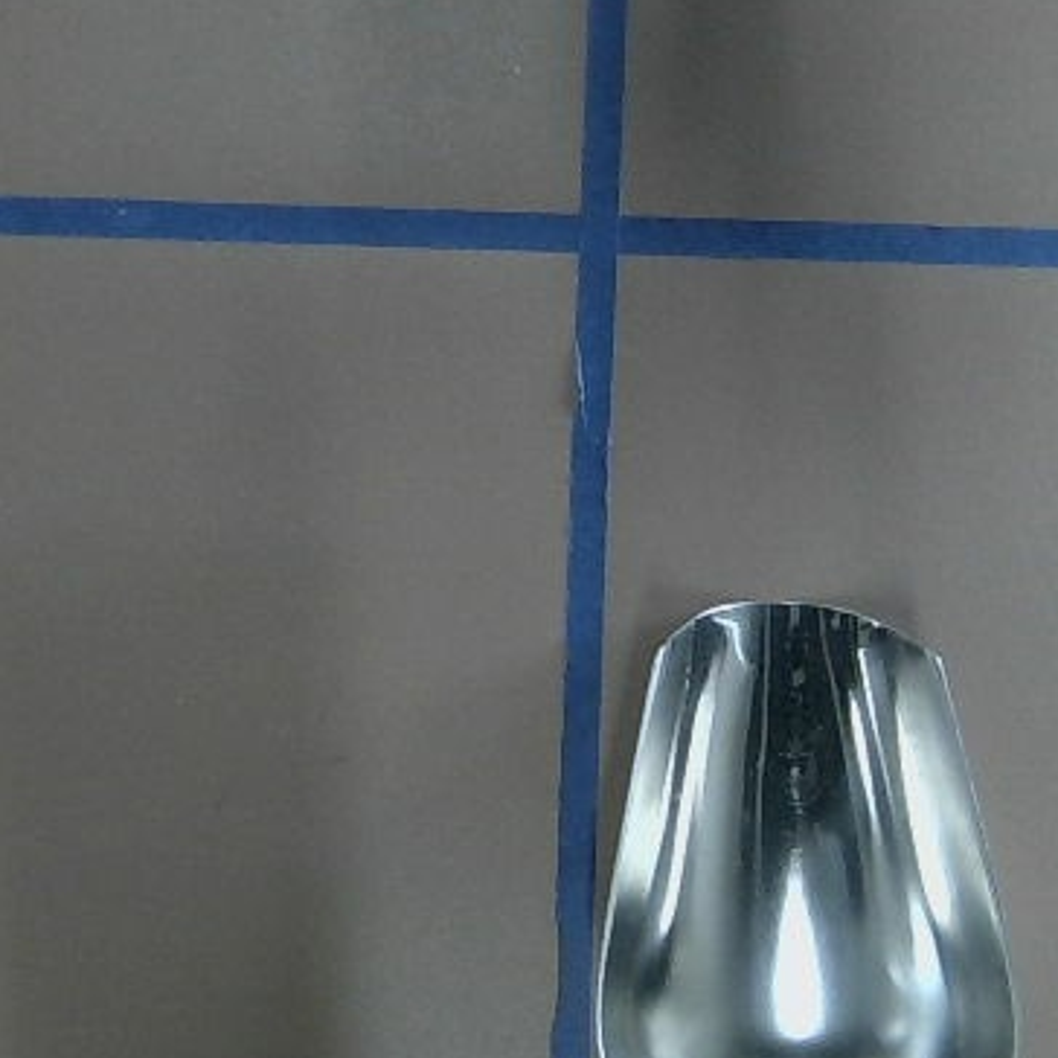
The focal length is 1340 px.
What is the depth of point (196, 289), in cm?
34.9
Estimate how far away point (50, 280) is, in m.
0.348
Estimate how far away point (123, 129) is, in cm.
34.8
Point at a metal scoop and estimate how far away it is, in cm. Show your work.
Location: (806, 917)
Edge pixels: (600, 956), (1007, 956)
Span in pixels = 1007 − 600 = 407 px
Actual span ≈ 10.1 cm
Depth = focal length × actual span ÷ span in pixels = 1340 × 10.1 ÷ 407 = 33.3 cm
